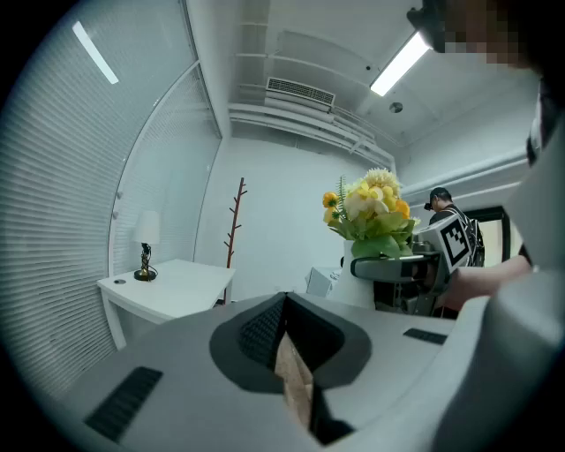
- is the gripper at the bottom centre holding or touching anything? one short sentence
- A narrow tan piece shows between the dark jaws, but it's unclear whether it's being gripped.
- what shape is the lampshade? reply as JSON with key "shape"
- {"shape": "roughly cylindrical"}
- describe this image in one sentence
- A fisheye wrist-camera view of a white room with a lamp on a white table at left, a bare coat stand by the back wall, and yellow flowers in a white vase at right near a second gripper device and people.
- The surface at column 372, row 151 or the table at column 171, row 287: which one is farther away from the camera?
- The surface at column 372, row 151
